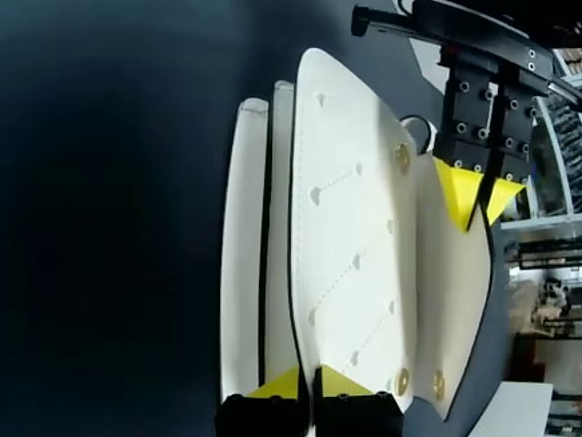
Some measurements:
Question: the point at (196, 31) further than 7.3 centimeters from cam
(Y/N)
Answer: Y

Question: I want to know how far the point at (162, 185) is from the camera.
Answer: about 12.9 centimeters

Question: Taking 200 centimeters as the threshold, is the point at (535, 326) beyond it from the camera? (Y/N)
Answer: Y

Question: Given the point at (531, 392) and the point at (252, 146), return the one closer to the camera.
Answer: the point at (252, 146)

Question: Which has the larger distance to the camera, the point at (441, 92) or the point at (363, 100)?
Answer: the point at (441, 92)

Question: How far is the point at (196, 31) located from the point at (162, 185)?
Answer: about 11.4 centimeters

Question: How far is the point at (252, 146) from the point at (441, 92)?
Answer: about 40.0 centimeters

